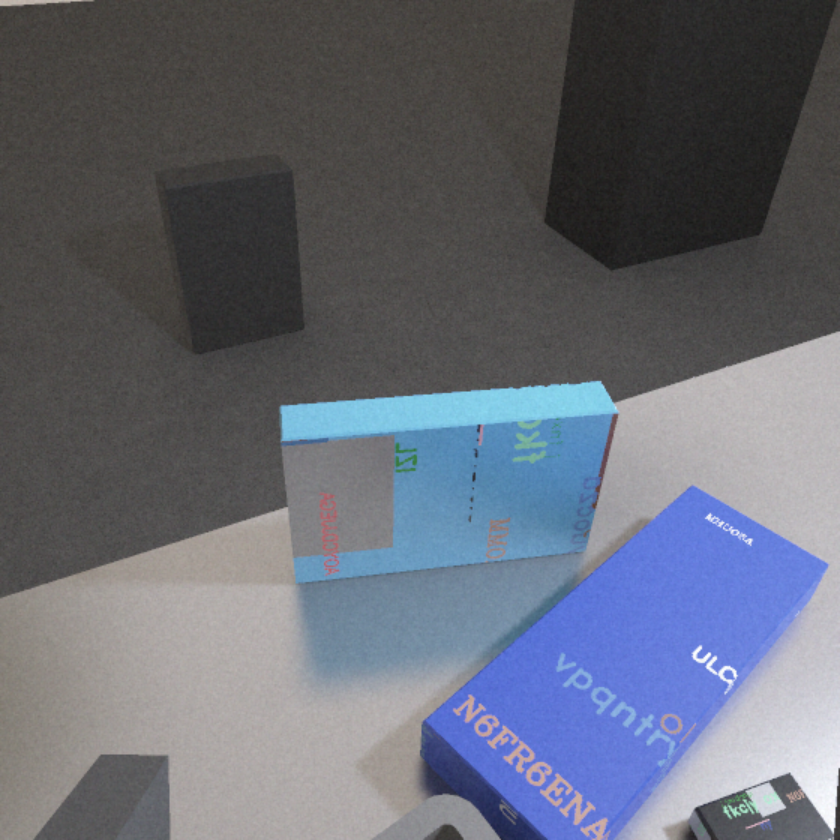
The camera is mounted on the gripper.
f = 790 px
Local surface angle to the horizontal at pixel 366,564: 90°
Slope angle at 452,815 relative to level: 0°
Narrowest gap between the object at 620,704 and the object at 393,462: 2 cm
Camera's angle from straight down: 51°
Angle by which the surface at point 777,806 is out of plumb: 90°
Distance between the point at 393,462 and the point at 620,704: 11 cm
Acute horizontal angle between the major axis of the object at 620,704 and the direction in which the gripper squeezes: 45°
